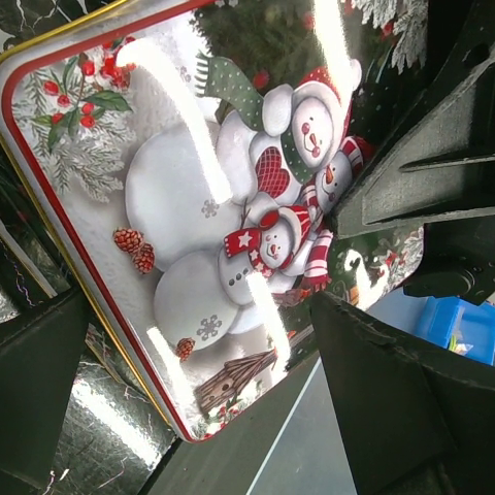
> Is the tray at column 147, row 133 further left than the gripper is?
Yes
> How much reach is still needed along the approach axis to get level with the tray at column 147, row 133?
About 2cm
